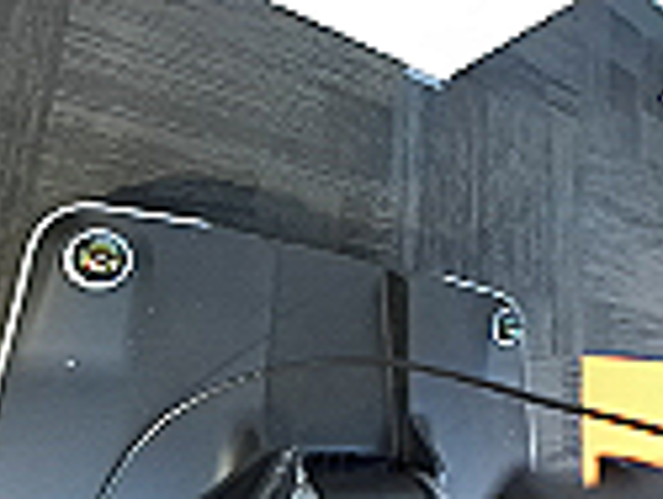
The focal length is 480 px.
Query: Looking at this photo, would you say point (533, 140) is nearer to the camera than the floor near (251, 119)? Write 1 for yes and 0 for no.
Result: 0
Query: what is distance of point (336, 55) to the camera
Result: approximately 94.9 cm
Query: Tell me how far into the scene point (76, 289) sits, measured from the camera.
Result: approximately 43.5 cm
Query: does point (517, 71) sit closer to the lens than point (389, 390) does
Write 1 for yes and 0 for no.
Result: 0
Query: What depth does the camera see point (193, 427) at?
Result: approximately 45.3 cm
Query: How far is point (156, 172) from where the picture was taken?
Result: approximately 75.0 cm
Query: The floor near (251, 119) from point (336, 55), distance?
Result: approximately 24.1 cm
